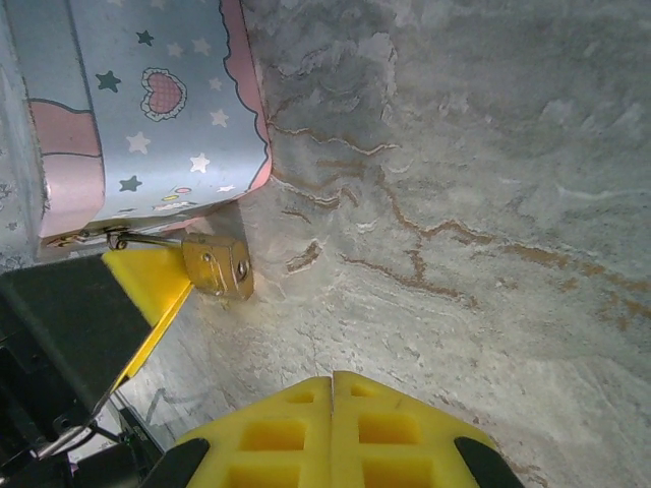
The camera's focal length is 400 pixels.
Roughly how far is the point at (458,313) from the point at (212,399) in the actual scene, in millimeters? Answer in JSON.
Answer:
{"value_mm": 202}
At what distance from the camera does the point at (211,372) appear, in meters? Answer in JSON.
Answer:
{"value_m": 0.245}
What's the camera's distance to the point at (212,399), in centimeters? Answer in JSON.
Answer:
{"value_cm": 25.1}
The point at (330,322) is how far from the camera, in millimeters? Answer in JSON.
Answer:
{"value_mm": 140}
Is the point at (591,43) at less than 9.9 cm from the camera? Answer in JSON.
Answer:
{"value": true}
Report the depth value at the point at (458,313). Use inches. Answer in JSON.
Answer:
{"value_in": 3.9}
